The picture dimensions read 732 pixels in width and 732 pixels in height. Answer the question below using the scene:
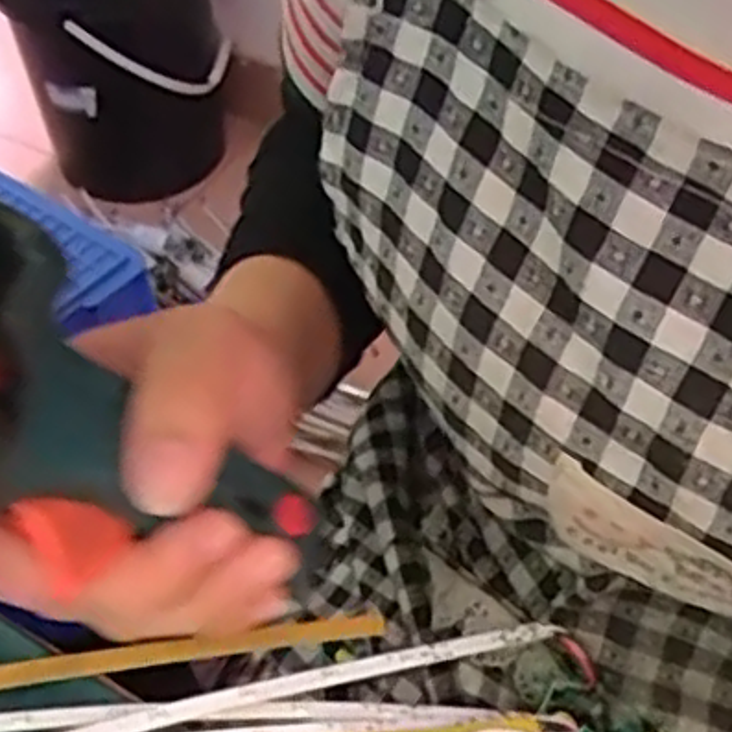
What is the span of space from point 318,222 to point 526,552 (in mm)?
192

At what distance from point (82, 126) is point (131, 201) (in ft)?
0.53

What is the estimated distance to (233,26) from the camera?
5.861 feet

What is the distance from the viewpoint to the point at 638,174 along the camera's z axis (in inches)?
9.11

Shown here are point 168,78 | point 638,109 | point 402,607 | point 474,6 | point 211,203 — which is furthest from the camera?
point 211,203

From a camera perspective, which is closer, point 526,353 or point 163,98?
point 526,353

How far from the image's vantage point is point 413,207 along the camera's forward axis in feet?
0.89

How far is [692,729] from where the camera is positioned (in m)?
0.33

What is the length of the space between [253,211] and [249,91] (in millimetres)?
1519

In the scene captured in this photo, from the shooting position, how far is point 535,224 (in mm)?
253

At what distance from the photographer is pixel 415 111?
0.877 feet

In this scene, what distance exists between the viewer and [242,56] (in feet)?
6.10

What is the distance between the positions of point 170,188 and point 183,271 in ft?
1.16

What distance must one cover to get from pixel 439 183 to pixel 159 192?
1.62 m

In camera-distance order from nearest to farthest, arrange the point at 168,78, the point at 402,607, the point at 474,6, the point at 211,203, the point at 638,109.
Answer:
the point at 638,109, the point at 474,6, the point at 402,607, the point at 168,78, the point at 211,203

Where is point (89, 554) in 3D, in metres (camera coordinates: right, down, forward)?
(-0.064, 0.043, 0.244)

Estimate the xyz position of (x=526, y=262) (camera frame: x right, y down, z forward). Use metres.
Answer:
(0.038, -0.024, 0.254)

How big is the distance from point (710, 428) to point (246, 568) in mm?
116

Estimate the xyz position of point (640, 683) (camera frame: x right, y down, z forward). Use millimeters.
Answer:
(89, 103, 340)

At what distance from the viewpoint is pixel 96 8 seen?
154.1cm

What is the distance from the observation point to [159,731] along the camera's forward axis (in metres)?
0.28

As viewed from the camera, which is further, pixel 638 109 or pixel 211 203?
pixel 211 203

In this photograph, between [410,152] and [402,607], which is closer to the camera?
[410,152]
